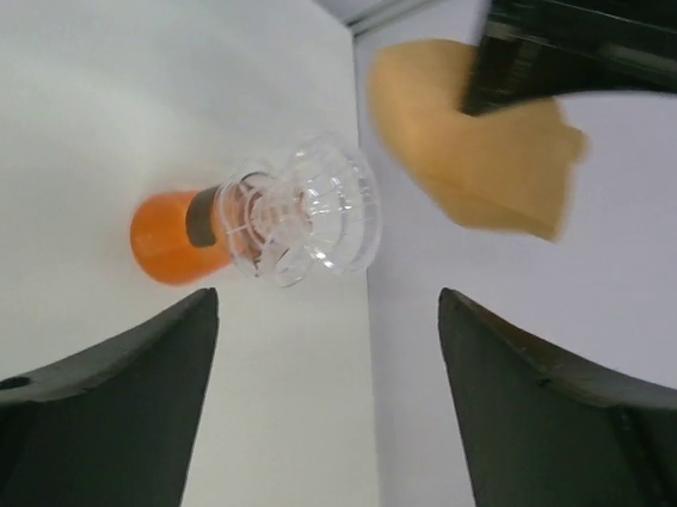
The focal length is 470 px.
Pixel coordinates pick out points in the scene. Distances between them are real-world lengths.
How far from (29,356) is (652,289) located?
611 mm

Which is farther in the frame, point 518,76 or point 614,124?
point 614,124

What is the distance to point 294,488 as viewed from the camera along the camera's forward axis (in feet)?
1.74

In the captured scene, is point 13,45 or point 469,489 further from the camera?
point 469,489

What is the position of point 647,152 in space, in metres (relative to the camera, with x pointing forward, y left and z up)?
(0.545, -0.362, 0.119)

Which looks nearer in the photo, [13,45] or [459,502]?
[13,45]

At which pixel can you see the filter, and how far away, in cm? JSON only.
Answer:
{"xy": [468, 149], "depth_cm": 24.6}

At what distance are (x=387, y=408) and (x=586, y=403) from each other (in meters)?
0.67

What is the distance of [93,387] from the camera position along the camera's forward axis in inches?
2.92

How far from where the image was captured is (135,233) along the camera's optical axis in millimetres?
410

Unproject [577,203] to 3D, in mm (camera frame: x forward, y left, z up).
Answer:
(583, -298, 63)

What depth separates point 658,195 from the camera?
534mm

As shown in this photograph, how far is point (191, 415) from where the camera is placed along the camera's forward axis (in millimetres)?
123

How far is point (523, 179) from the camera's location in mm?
235

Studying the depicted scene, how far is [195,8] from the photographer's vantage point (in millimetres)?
510

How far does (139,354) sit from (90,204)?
1.136 ft

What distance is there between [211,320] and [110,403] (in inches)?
2.61

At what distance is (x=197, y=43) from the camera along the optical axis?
50.6cm

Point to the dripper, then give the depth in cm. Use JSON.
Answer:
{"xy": [302, 210], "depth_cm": 32.0}
